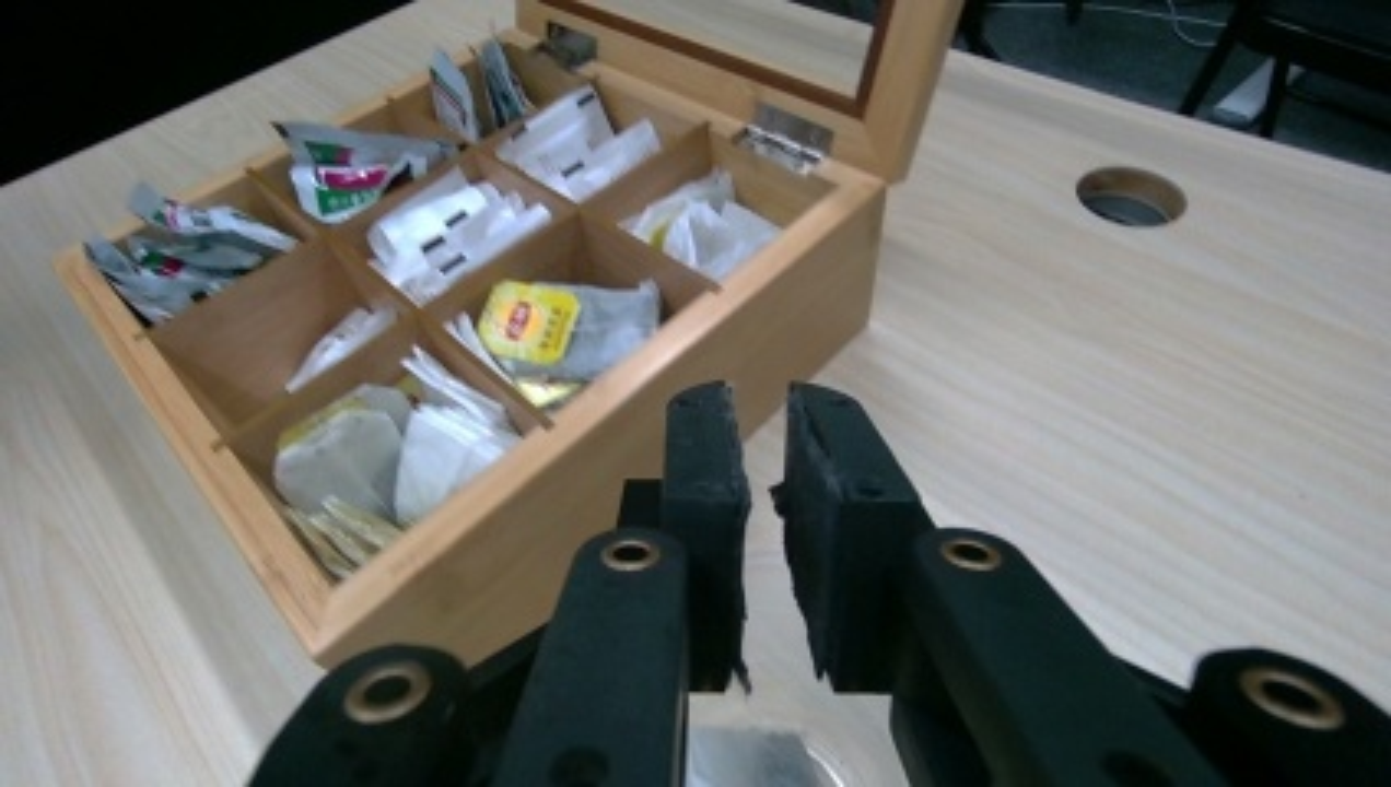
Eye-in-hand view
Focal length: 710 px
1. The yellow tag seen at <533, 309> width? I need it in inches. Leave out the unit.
1.2
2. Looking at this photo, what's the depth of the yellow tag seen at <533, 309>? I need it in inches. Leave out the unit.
9.7
